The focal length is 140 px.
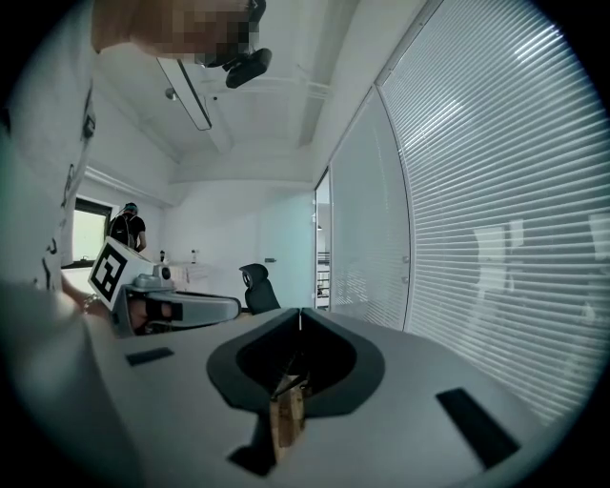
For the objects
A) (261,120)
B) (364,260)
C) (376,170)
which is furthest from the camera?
(261,120)

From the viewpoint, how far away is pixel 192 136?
6.698ft

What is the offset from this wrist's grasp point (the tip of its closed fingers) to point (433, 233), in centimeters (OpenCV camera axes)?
(53.4, -7.8, 36.9)

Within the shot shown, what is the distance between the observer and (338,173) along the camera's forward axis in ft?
5.016

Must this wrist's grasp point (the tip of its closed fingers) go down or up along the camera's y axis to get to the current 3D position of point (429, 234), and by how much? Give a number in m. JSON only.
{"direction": "up", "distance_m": 0.075}

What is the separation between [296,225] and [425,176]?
229.5cm

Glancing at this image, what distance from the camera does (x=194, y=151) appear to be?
7.957 feet

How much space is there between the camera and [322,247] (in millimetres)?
2796

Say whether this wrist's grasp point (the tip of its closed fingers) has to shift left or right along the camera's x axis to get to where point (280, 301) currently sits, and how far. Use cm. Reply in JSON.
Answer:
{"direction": "left", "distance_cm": 45.7}

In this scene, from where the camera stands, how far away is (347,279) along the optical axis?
50.58 inches

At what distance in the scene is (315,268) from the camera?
8.770 feet

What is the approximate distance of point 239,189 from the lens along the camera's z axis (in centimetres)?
255.0

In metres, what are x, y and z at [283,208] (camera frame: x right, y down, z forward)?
(-0.418, -0.607, 2.660)

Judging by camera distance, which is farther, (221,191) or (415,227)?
(221,191)

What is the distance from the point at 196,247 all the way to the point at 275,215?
166.0 centimetres

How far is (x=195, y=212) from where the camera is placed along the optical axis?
238.7 centimetres

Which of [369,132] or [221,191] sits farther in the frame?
[221,191]

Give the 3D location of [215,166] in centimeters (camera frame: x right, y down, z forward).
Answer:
(-186.2, -153.5, 249.2)

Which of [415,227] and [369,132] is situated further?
[369,132]

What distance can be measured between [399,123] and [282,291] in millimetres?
2712

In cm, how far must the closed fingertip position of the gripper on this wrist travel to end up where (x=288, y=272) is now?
256.4

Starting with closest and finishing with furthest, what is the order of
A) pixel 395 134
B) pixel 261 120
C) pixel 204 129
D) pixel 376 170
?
pixel 395 134 < pixel 376 170 < pixel 204 129 < pixel 261 120

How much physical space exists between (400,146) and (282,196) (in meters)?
2.297

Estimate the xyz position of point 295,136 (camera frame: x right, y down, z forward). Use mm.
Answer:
(-194, -2089, 2517)

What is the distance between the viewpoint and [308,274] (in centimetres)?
265.0

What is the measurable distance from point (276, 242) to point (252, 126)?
230.6 centimetres

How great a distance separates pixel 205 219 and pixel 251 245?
1.058m
